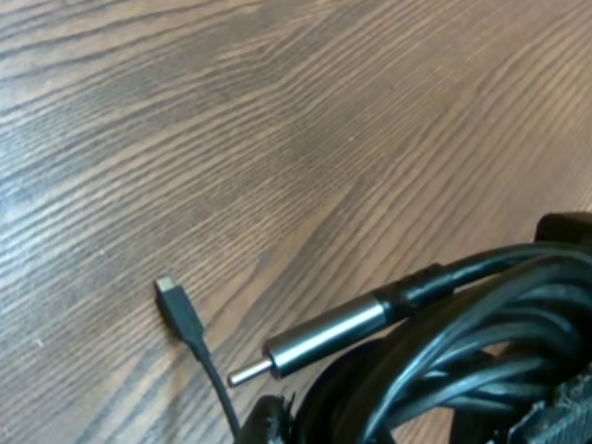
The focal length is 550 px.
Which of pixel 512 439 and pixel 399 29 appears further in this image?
pixel 399 29

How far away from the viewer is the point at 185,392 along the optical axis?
24.9 cm

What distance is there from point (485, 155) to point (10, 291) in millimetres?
323

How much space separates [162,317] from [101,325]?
2.6 cm

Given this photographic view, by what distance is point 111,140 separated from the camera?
24.1cm

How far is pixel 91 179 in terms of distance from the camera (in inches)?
9.23

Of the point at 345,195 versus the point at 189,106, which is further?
the point at 345,195

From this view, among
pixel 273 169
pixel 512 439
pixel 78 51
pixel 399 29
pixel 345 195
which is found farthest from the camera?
pixel 399 29

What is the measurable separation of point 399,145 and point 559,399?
0.853 ft

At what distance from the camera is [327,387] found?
87 millimetres

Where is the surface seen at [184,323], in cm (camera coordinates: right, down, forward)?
(-5.0, 4.6, 24.9)

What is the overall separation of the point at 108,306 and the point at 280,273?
8.9 centimetres

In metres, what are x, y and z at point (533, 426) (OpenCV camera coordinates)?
(0.045, 0.039, 0.100)

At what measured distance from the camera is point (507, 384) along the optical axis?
0.334 feet

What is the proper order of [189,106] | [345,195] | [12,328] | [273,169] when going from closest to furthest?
[12,328]
[189,106]
[273,169]
[345,195]

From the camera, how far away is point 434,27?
0.381 metres

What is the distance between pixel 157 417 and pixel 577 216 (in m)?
0.188

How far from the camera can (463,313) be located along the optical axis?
93mm

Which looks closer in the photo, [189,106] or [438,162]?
[189,106]

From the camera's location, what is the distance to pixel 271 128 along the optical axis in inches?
11.45

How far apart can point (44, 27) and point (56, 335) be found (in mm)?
125

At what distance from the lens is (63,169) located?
0.748 feet

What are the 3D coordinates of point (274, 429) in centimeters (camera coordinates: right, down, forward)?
(-0.3, 3.0, 7.9)
